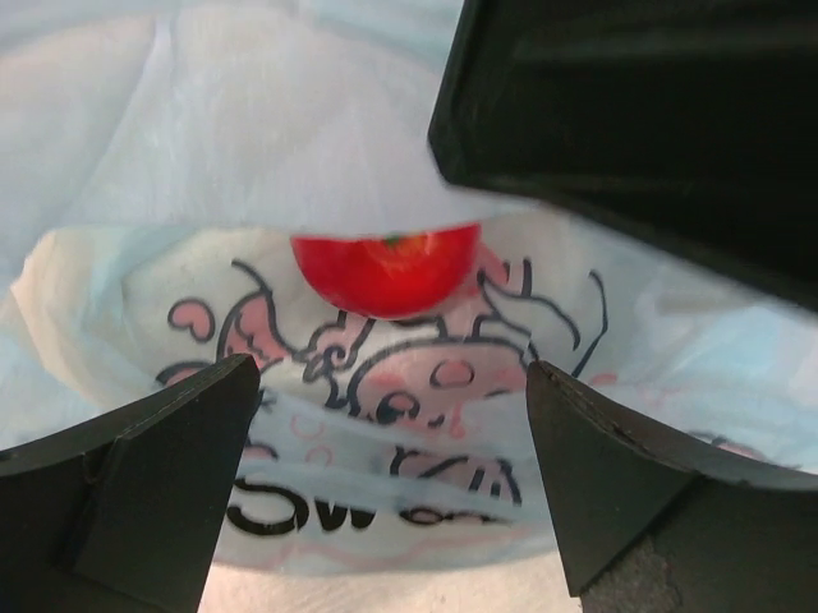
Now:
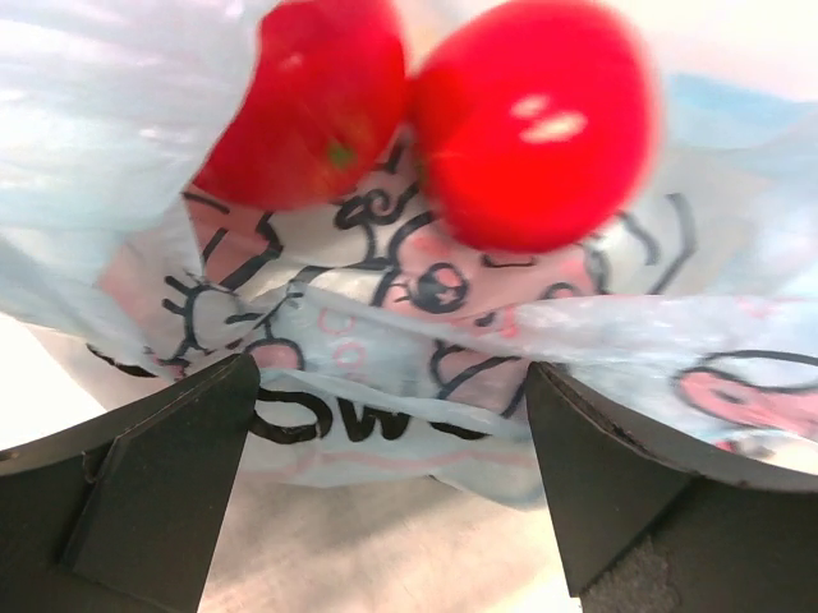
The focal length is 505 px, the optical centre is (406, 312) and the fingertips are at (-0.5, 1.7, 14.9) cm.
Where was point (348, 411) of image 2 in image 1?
[322, 505]
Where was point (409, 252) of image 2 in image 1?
[366, 388]
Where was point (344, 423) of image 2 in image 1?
[318, 514]
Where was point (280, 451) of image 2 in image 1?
[263, 544]
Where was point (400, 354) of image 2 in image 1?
[365, 458]
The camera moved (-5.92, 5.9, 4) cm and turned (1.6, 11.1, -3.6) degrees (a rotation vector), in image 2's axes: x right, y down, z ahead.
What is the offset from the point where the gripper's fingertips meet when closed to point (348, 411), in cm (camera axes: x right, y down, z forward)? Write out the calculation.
Same point in image 1: (322, 505)
Lens distortion: small
Corrected for the turn = (322, 505) rotated by (-1.6, -11.1, 3.6) degrees = (202, 524)
Shift in x = 202 - 348 = -146 px
Pixels from centre = 202 - 406 = -204 px
Depth = (focal length · move right - pixels from centre · move ahead) / shift = (505 · (-5.92) - (-204) · 4) / (-146) = (-2989.6 - (-816)) / (-146) = -2173.6 / (-146) = 14.9 cm
Right of the camera = (x - centre x) · depth / focal length = (348 - 406) · 14.9 / 505 = -1.7 cm
Down from the camera = (y - centre y) · depth / focal length = (411 - 312) · 14.9 / 505 = 2.9 cm
From the fingertips = (right, down, depth) - fingertips = (-1.7, 2.9, 14.9) - (-0.5, 1.7, 14.9) = (-1.2, 1.2, 0.0) cm
Between the fingers? yes
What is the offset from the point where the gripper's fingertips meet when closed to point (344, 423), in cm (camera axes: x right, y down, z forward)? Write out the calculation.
Same point in image 1: (318, 514)
Lens distortion: small
Corrected for the turn = (318, 514) rotated by (-1.6, -11.1, 3.6) degrees = (196, 533)
Shift in x = 196 - 344 = -148 px
Pixels from centre = 196 - 406 = -210 px
Depth = (focal length · move right - pixels from centre · move ahead) / shift = (505 · (-5.92) - (-210) · 4) / (-148) = (-2989.6 - (-840)) / (-148) = -2149.6 / (-148) = 14.5 cm
Right of the camera = (x - centre x) · depth / focal length = (344 - 406) · 14.5 / 505 = -1.8 cm
Down from the camera = (y - centre y) · depth / focal length = (423 - 312) · 14.5 / 505 = 3.2 cm
From the fingertips = (right, down, depth) - fingertips = (-1.8, 3.2, 14.5) - (-0.5, 1.7, 14.9) = (-1.3, 1.5, -0.4) cm
Between the fingers? yes
